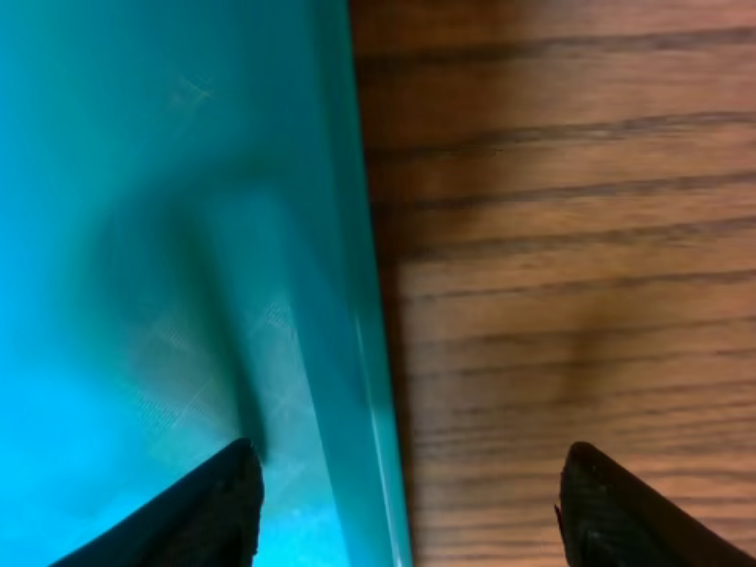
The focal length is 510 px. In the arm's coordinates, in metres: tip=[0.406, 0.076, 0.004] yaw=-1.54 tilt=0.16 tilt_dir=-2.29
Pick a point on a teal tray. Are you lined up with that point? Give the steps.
Teal tray: at (147, 323)
Spot straight below the gripper: (403, 432)
Offset right in the image ≈ -0.043 m
Offset up in the image ≈ 0.029 m
Image right, in the arm's axes = (cos(yaw), sin(yaw)) = (cos(-1.54), sin(-1.54)) = (0.031, -1.000)
Image up, in the arm's axes = (-sin(yaw), cos(yaw)) = (1.000, 0.031)
Move = offset right × image right + offset up × image up = -0.043 × (0.031, -1.000) + 0.029 × (1.000, 0.031) = (0.028, 0.044) m
Target = tip + move = (0.406, 0.076) + (0.028, 0.044) = (0.434, 0.120) m
Distance to move = √(0.028² + 0.044²) = 0.052 m
Lined up (within 0.02 m)? 0.052 ≥ 0.02, so no
